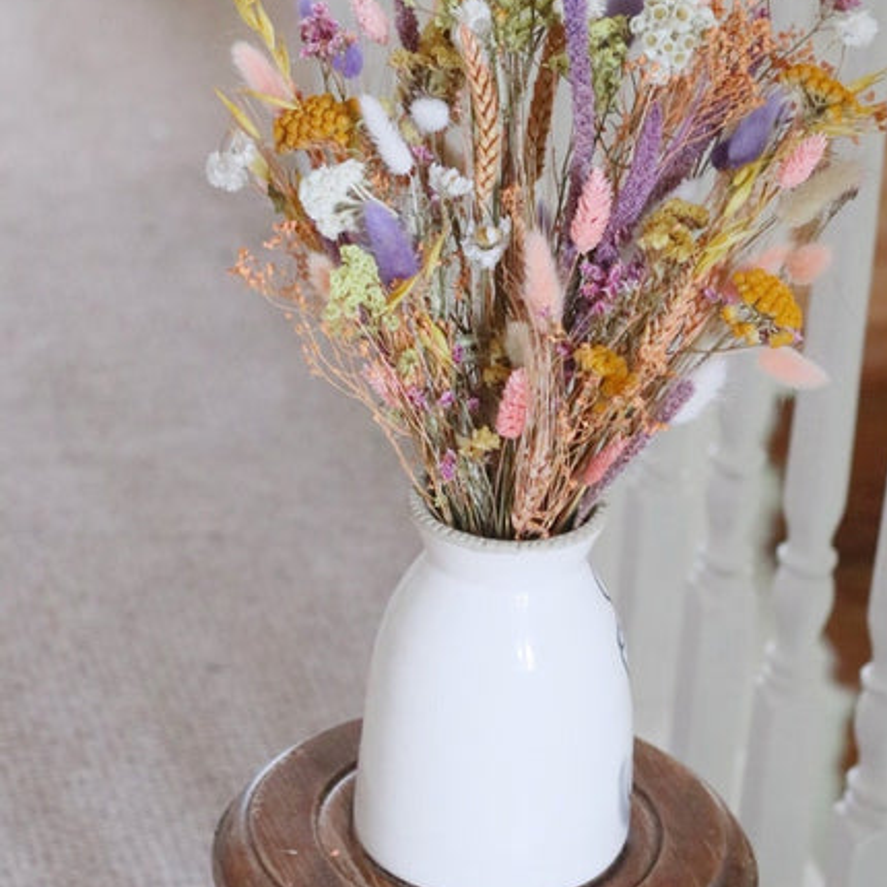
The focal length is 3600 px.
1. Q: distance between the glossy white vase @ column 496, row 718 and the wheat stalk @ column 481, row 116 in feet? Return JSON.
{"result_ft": 1.1}
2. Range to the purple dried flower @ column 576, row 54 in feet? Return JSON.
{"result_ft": 6.0}
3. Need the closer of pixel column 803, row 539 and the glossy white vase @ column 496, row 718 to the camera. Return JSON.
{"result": "glossy white vase @ column 496, row 718"}
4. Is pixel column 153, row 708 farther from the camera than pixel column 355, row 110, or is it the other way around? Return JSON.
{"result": "pixel column 153, row 708"}
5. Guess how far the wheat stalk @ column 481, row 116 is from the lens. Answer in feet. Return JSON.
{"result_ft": 6.1}
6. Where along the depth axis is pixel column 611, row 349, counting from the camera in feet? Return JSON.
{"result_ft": 6.2}
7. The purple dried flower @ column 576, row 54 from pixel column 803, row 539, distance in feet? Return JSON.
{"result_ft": 2.4}
